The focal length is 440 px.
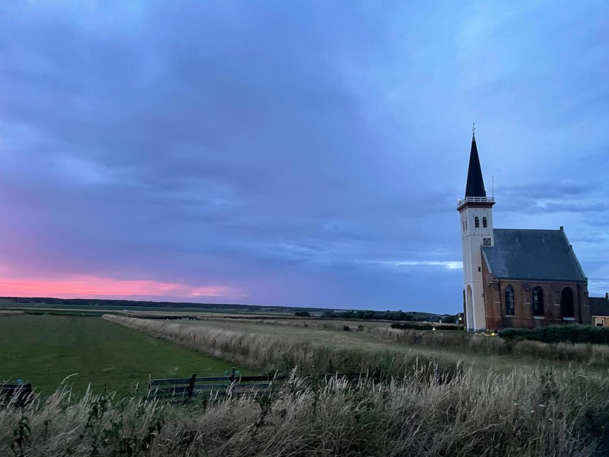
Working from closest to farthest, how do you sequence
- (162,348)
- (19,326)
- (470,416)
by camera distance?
1. (470,416)
2. (162,348)
3. (19,326)

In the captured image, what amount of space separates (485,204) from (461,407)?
55.5m

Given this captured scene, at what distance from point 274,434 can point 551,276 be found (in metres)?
56.2

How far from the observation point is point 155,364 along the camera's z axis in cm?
2362

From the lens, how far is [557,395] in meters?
6.63

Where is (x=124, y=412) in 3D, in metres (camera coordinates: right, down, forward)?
(-1.98, 2.01, 4.79)

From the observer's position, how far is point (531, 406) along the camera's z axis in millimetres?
5879

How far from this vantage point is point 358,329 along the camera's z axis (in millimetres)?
58219

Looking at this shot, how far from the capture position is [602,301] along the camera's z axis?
5578 centimetres

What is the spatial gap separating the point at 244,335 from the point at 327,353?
31.3ft

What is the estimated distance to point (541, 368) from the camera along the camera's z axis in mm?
9156

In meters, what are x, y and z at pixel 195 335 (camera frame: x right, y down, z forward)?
(-8.51, 8.39, 34.22)

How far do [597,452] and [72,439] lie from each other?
19.8ft

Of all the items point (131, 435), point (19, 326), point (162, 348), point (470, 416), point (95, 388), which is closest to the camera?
point (131, 435)

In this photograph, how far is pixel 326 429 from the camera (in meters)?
4.74

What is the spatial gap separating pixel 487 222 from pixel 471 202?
3234 mm

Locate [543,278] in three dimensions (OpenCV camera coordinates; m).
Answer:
(28.30, 5.87, 51.88)

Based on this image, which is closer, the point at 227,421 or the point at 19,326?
the point at 227,421

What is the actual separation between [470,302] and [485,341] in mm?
26487

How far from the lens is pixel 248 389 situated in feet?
21.6

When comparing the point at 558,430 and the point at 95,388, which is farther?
the point at 95,388

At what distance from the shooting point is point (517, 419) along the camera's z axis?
18.3 feet

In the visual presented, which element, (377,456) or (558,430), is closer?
(377,456)
